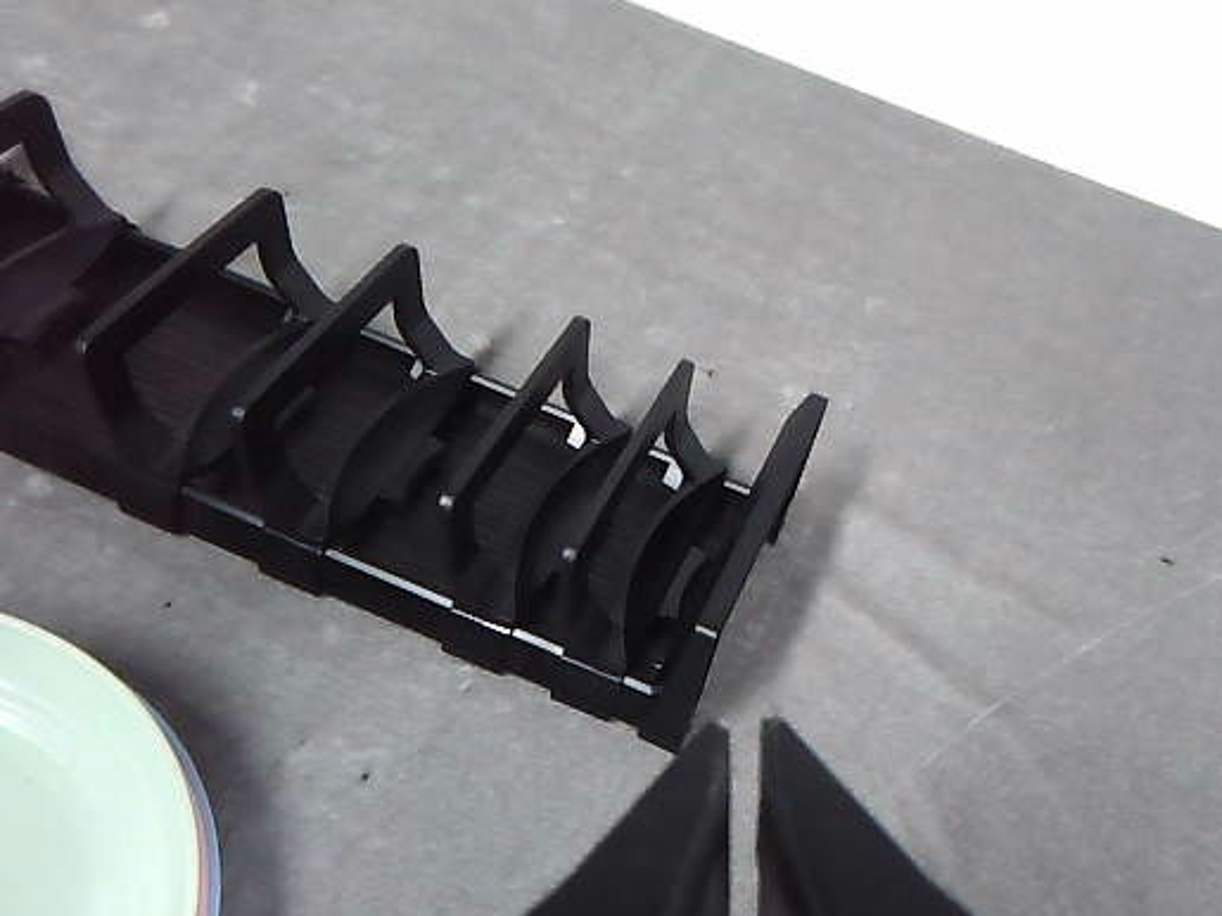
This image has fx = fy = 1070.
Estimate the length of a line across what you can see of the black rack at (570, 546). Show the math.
True span ≈ 13.0 cm
Edge pixels: (277, 574), (404, 244)
Span in pixels = √((404 - 277)² + (574 - 244)²) = 354 px
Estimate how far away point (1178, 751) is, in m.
0.424
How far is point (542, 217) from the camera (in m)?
0.550
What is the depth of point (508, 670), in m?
0.383
